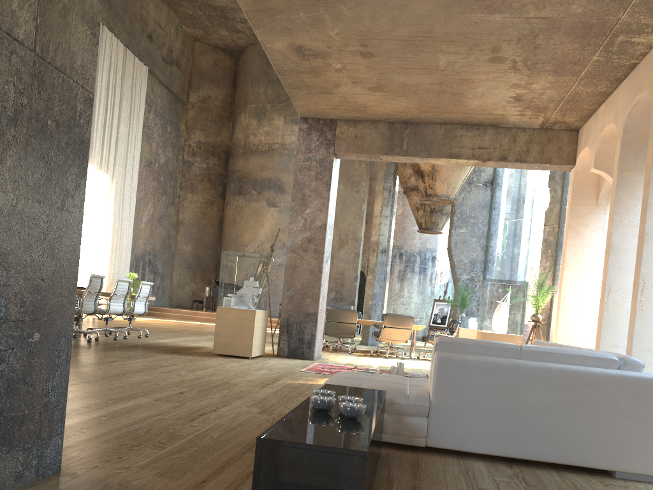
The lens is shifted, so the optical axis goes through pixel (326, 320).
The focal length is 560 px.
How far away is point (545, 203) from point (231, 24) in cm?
1414

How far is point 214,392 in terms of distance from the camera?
496 cm

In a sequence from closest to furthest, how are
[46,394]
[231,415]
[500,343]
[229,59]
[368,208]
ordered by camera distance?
[46,394] → [500,343] → [231,415] → [368,208] → [229,59]

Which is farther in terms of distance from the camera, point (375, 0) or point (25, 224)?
point (375, 0)

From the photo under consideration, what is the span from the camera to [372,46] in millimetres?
6364

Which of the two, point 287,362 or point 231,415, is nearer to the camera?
point 231,415

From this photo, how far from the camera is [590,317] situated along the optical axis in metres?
8.39

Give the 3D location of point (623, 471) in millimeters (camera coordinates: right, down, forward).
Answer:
(1721, 871, 3249)

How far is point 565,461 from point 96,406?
306cm

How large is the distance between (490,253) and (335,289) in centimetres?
1142

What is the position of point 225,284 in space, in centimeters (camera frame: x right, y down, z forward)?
(-804, -286, 4457)

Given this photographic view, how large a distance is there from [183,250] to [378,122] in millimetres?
16494

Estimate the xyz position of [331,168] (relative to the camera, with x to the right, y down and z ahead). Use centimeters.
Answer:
(8, -242, 891)

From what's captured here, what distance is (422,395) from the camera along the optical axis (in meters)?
3.44

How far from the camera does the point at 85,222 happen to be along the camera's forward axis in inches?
660

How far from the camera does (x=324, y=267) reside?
29.7ft

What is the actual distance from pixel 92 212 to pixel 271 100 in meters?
9.39

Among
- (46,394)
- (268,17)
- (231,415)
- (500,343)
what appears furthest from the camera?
(268,17)

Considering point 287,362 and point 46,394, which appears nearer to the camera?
point 46,394

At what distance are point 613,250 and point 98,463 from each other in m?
6.08

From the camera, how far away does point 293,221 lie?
900cm

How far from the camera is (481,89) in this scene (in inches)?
285

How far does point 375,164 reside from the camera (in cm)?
2265
